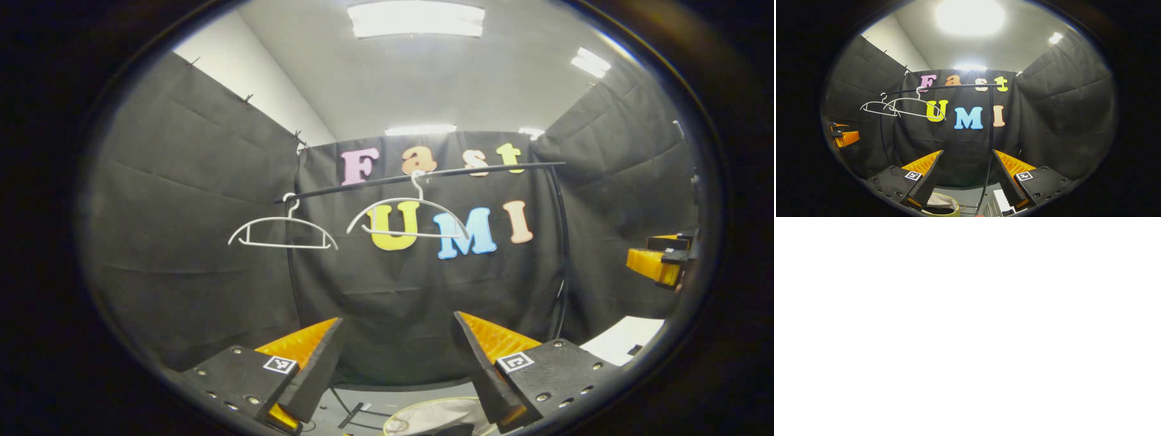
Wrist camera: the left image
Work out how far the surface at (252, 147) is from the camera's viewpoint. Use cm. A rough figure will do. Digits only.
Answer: 102
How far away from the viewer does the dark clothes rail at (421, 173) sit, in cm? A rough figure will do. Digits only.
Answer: 58
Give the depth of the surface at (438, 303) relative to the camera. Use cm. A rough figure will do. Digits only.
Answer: 99
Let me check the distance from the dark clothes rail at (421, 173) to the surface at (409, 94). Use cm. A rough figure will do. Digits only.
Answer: 238
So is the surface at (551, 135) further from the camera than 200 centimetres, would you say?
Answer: no
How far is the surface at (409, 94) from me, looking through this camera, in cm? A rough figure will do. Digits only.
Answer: 225
